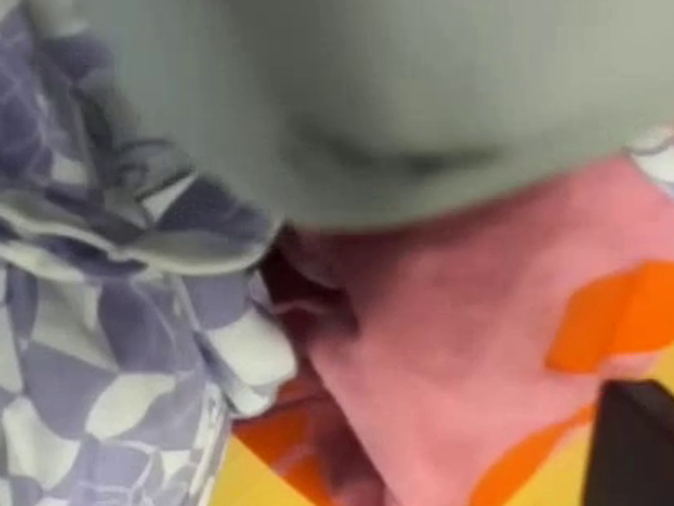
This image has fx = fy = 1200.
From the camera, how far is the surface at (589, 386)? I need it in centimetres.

approximately 22.2 centimetres

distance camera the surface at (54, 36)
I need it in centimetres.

approximately 16.2 centimetres

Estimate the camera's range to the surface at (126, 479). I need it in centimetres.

approximately 18.7 centimetres

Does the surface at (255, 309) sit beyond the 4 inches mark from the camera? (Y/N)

Y

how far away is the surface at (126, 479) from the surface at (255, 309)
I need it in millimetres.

approximately 34 millimetres

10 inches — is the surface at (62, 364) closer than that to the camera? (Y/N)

Y

